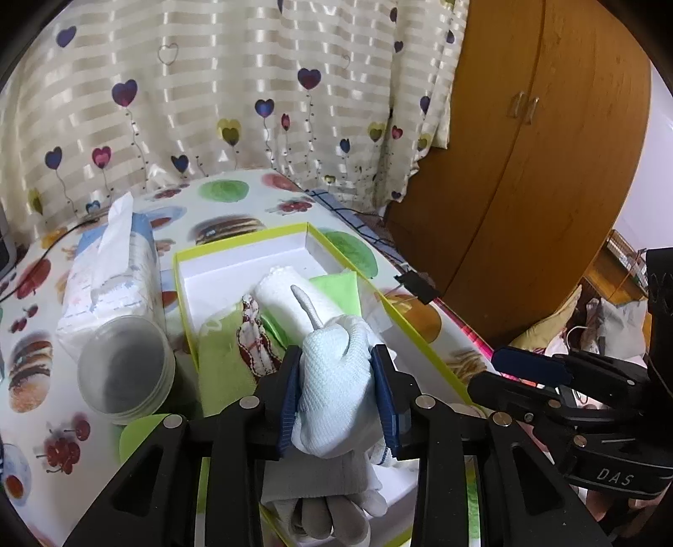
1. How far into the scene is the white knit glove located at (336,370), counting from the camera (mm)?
91 mm.
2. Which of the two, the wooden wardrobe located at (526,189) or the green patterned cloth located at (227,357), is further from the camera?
The wooden wardrobe.
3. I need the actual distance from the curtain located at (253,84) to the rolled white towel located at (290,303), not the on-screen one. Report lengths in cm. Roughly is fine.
54 cm.
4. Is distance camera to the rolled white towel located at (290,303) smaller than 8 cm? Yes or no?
No.
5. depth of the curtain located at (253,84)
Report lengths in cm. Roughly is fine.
42 cm.
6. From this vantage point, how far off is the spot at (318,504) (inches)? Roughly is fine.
3 in.
